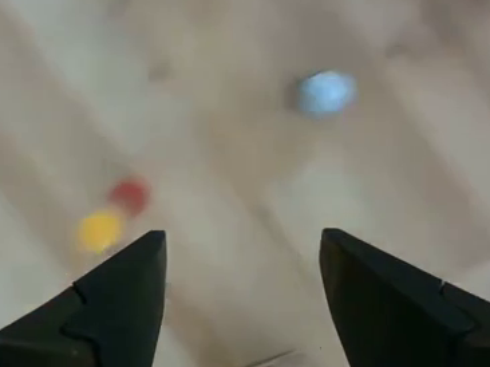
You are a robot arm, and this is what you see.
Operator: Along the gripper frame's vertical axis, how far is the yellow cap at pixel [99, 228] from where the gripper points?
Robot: down: 5.2 cm
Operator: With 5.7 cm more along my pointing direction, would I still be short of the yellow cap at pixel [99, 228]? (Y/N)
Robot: Y
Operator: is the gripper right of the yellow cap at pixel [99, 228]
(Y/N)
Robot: Y
